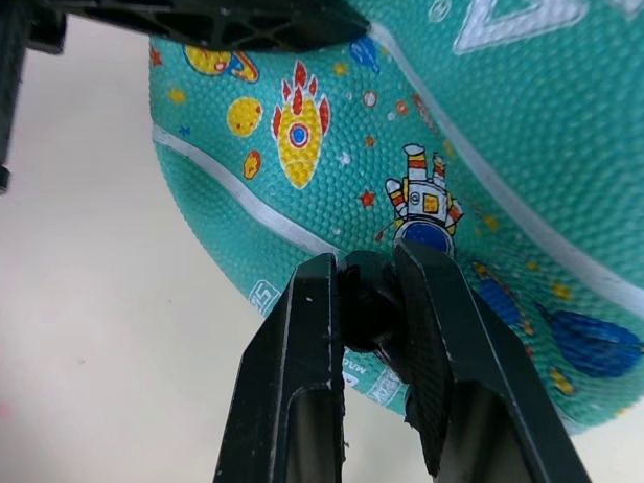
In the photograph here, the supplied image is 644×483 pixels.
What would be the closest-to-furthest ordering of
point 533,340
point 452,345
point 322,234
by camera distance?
point 452,345 < point 533,340 < point 322,234

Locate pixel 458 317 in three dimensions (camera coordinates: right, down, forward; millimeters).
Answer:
(22, 12, 67)

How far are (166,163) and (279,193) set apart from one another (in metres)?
0.044

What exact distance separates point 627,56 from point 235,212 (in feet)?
0.347

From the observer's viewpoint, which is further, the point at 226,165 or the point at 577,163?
the point at 226,165

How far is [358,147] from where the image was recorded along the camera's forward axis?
11.6 centimetres

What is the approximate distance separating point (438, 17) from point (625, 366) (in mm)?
81

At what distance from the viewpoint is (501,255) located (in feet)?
0.297

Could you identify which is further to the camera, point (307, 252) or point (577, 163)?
point (307, 252)

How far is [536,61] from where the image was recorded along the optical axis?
7.2 cm

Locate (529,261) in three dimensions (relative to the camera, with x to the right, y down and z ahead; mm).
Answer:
(42, 4, 83)

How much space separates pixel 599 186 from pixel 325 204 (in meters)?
0.070

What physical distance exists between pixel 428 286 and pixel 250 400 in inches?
1.40

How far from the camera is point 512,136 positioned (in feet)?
0.248

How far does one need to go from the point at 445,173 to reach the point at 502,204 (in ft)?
0.076

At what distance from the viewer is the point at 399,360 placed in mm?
89

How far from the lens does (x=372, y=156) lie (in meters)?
0.113

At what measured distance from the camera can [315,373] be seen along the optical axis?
6.2 cm

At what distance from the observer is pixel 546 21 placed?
7.0 cm

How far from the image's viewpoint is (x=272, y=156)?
0.420ft

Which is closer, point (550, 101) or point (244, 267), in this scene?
point (550, 101)

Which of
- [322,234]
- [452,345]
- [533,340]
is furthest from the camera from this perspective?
[322,234]

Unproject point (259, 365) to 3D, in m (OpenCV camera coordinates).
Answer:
(-0.010, 0.020, 0.065)
